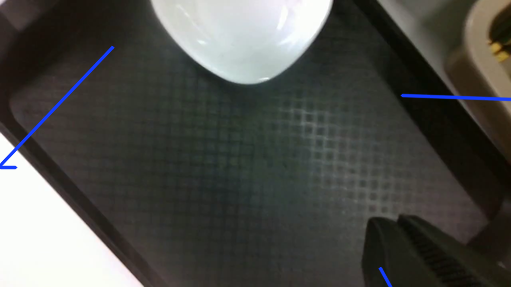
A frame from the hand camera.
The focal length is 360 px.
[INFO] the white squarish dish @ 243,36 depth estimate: 28.8 cm
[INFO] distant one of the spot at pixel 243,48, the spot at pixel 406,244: the spot at pixel 243,48
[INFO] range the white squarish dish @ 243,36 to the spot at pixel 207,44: 2.9 cm
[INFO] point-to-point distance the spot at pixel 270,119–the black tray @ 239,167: 4.6 cm
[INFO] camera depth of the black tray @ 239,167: 29.3 cm
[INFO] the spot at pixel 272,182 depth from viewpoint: 29.4 cm
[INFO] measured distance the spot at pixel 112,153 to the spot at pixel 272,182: 13.0 cm
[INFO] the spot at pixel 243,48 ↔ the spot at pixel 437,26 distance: 15.5 cm
